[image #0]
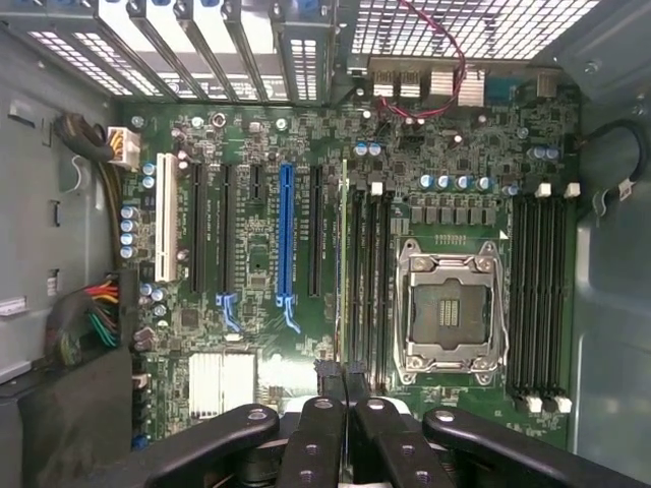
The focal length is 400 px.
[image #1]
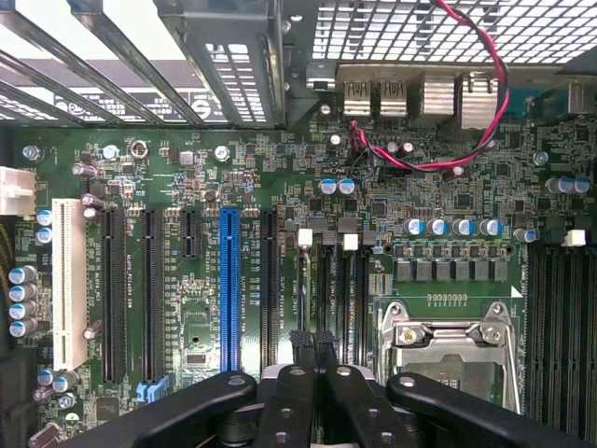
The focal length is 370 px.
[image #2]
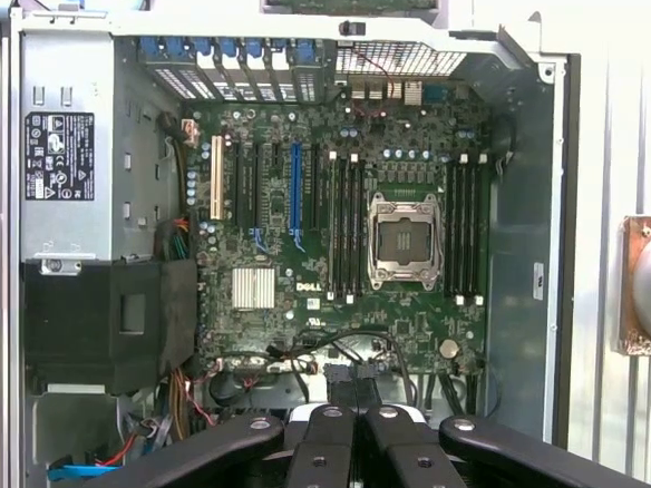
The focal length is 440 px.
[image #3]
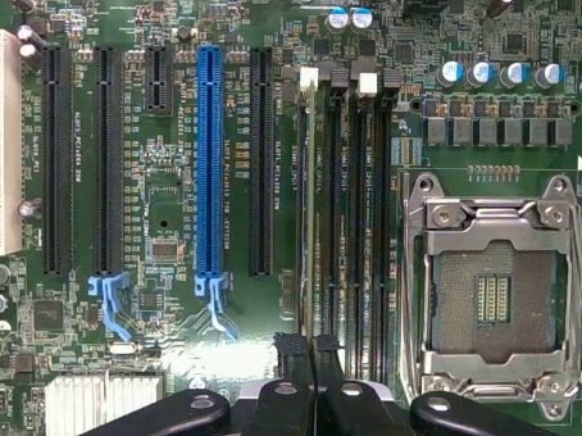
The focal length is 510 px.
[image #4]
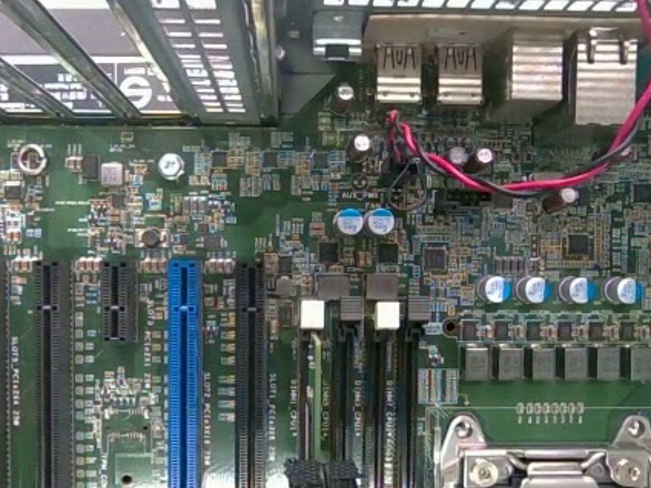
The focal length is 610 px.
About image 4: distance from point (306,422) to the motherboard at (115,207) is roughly ninety-one millimetres
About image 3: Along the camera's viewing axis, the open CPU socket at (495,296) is two hundred eleven millimetres out.
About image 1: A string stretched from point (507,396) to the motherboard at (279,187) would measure one hundred sixty-nine millimetres.
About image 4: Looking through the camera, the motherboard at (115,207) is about one hundred ninety millimetres away.
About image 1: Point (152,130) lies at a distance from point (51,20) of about one hundred three millimetres.
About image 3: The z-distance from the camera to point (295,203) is two hundred nine millimetres.
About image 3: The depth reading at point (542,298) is two hundred twelve millimetres.
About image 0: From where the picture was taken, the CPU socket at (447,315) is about two hundred eighty-one millimetres away.
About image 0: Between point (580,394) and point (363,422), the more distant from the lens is point (580,394).
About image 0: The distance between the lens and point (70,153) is two hundred thirty-two millimetres.
